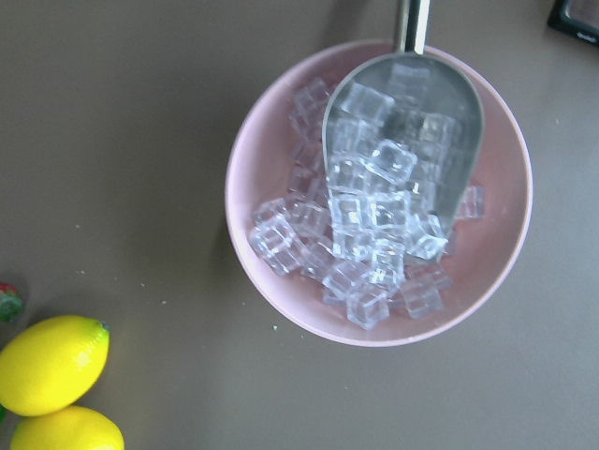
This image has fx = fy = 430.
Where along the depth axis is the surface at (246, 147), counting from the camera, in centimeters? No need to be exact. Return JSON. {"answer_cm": 29}
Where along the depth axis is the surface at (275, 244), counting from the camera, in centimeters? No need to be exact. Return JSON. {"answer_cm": 31}
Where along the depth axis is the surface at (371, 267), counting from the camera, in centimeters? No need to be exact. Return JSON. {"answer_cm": 30}
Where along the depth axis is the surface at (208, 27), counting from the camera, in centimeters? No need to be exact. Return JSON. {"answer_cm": 36}
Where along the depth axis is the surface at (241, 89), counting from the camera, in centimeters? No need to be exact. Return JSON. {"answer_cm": 37}
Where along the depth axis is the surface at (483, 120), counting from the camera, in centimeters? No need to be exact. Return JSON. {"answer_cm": 26}
